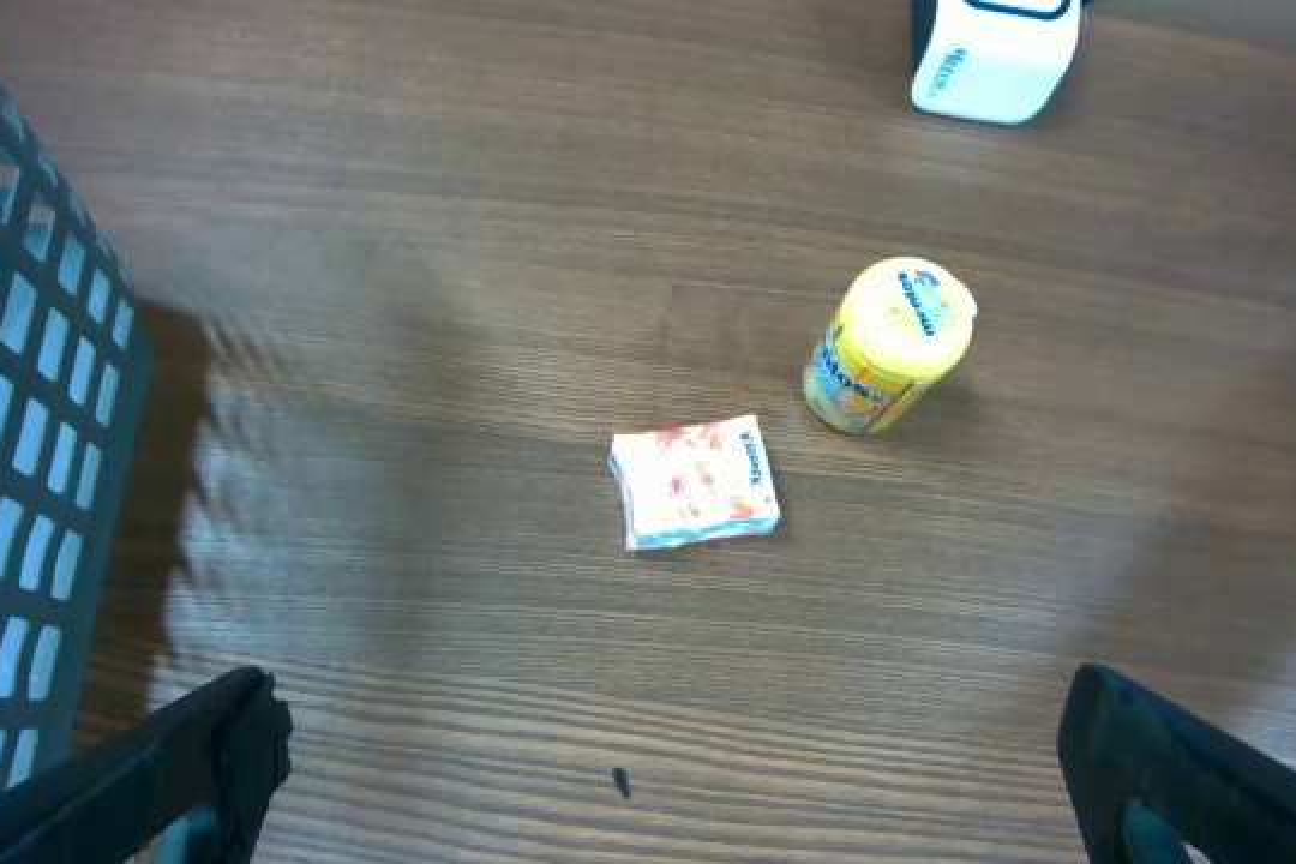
Give me the range from the camera to the yellow bottle.
=> Maybe 0.334 meters.
Sanity check: how long is the yellow bottle really?
=> It measures roughly 0.095 meters.
Width across the yellow bottle, please.
=> Somewhere near 0.053 meters.
